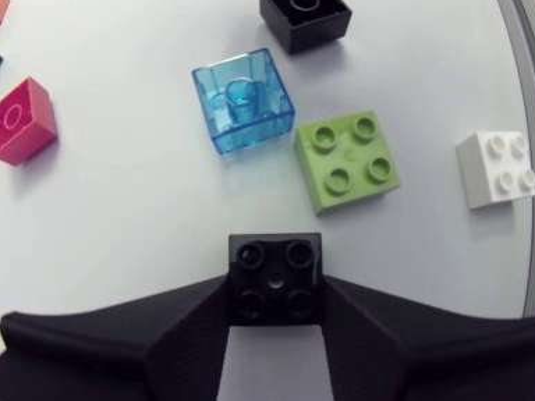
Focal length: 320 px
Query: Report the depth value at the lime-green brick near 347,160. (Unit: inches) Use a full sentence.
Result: Looking through the camera, the lime-green brick near 347,160 is about 4.4 in away.
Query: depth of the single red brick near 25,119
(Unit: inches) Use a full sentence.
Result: Looking through the camera, the single red brick near 25,119 is about 4.5 in away.
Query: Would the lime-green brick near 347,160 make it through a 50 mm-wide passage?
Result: yes
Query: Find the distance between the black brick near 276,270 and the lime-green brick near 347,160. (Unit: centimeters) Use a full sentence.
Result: The straight-line distance between the black brick near 276,270 and the lime-green brick near 347,160 is 4.6 cm.
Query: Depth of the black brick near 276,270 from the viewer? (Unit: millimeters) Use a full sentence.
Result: The black brick near 276,270 appears at a camera distance of 103 mm.
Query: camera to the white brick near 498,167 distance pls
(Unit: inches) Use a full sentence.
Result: From where the picture was taken, the white brick near 498,167 is about 4.4 in away.
